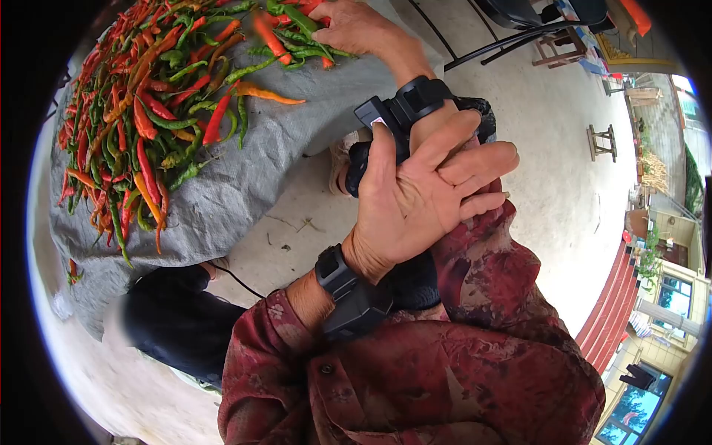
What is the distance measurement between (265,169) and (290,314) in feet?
0.533

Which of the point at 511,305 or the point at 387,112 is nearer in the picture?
the point at 511,305

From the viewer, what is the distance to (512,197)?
95.4 cm

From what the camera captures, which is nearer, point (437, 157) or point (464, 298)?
point (437, 157)

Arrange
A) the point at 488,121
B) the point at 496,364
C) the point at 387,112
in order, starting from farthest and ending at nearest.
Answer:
the point at 488,121 > the point at 387,112 > the point at 496,364

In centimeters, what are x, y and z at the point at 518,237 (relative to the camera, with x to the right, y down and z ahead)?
(75.8, 5.2, 102.2)

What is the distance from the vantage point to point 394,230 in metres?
0.186

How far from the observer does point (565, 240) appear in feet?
4.219

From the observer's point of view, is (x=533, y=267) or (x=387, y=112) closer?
(x=533, y=267)

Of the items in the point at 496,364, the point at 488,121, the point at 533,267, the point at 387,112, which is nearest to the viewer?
the point at 496,364

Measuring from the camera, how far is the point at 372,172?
169 millimetres

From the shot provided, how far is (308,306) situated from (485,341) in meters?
0.162

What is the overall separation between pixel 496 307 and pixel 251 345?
23.9 cm

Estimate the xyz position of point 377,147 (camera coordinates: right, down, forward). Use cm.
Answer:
(0.2, -6.0, 16.3)

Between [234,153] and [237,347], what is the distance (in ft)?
0.740

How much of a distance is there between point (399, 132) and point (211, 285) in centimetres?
69.5

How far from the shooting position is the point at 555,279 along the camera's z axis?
132.4 cm

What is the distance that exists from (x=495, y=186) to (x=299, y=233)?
58.6 centimetres

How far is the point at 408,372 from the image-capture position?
185 millimetres

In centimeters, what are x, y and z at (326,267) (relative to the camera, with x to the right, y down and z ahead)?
(-4.4, 3.7, 20.6)

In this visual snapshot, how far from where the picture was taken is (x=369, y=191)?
175mm

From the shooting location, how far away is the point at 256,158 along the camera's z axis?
0.763ft

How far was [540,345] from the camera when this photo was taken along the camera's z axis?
11.5cm
